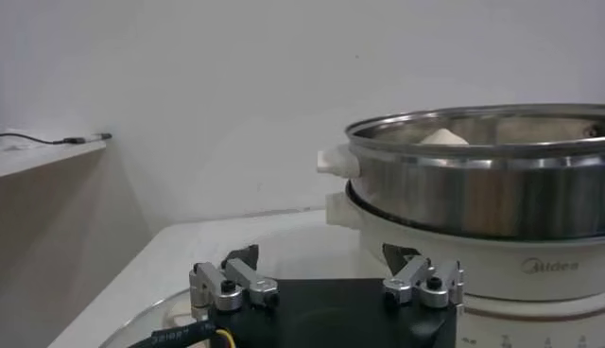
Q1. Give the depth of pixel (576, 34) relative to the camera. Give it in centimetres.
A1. 61.4 cm from the camera.

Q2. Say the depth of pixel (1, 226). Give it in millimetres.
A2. Pixel (1, 226) sits about 714 mm away.

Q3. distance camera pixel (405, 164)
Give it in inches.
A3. About 10.0 in.

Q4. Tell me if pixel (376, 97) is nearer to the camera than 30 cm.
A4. Nope.

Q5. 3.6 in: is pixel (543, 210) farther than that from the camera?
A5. Yep.

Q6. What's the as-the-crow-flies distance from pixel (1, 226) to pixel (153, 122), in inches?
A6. They're about 17.8 in apart.

